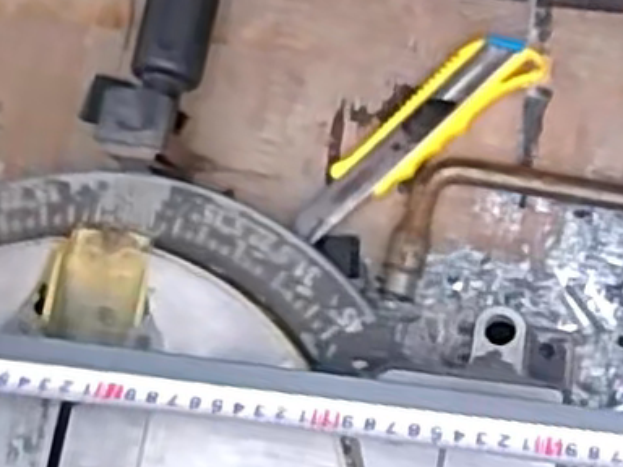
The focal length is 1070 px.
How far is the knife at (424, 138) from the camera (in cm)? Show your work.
Edge pixels: (293, 228), (542, 51)
True size parallel to the image plane ≈ 17.5 cm
Apparent size = sqrt((542 - 293)^2 + (228 - 51)^2) = 305 px
Depth = focal length * true size / apparent size = 1070 * 17.5 / 305 = 61.4 cm
